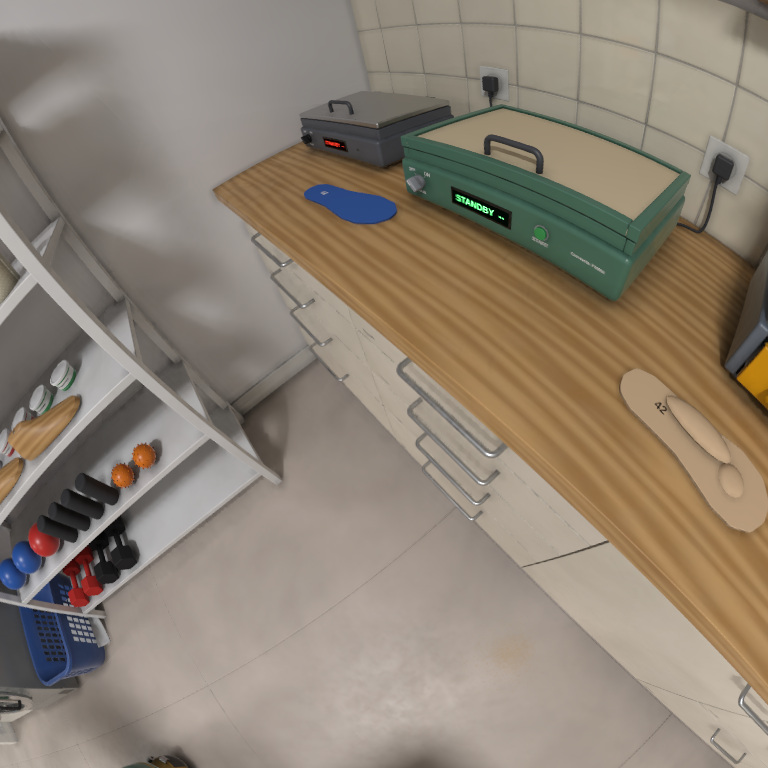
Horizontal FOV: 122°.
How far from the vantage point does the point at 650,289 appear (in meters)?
0.409

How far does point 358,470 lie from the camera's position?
130.0 cm

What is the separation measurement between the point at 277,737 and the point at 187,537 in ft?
2.888

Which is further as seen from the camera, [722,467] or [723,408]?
[723,408]

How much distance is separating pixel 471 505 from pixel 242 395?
103.2cm

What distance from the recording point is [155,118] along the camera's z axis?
2.011 ft

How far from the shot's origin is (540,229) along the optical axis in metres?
0.413

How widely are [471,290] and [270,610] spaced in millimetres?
1225

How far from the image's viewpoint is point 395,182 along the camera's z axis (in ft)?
2.142

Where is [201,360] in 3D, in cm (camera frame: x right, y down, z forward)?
(-67.7, -8.7, 121.7)

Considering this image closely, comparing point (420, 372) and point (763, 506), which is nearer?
point (763, 506)

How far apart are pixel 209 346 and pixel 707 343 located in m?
1.379

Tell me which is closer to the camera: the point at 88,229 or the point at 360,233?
the point at 360,233

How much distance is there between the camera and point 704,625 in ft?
0.659

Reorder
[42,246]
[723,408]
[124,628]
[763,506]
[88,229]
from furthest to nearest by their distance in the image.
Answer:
[124,628]
[88,229]
[42,246]
[723,408]
[763,506]

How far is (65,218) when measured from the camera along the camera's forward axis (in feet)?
1.945

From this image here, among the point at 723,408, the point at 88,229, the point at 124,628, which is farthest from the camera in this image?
the point at 124,628

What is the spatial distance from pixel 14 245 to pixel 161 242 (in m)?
0.556

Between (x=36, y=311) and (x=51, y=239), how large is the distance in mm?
388

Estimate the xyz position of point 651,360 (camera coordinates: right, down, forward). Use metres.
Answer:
(0.326, -0.029, 0.354)

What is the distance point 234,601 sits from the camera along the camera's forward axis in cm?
109.1

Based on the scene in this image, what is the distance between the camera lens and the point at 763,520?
0.216 m

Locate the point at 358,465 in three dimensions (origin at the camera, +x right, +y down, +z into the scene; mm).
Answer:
(-95, 302, 1311)
